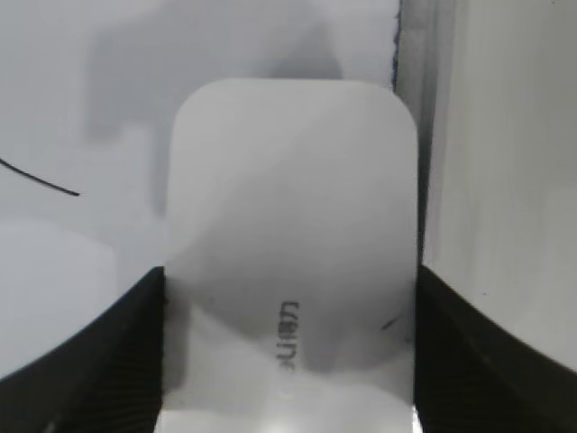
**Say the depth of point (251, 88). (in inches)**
4.4 inches

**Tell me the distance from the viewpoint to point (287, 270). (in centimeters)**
10.7 centimeters

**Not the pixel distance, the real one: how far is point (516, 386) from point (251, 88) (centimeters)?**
8.3 centimeters

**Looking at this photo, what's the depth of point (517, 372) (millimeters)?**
70 millimeters

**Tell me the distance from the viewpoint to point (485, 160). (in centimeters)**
17.2 centimeters

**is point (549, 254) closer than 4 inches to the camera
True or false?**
False

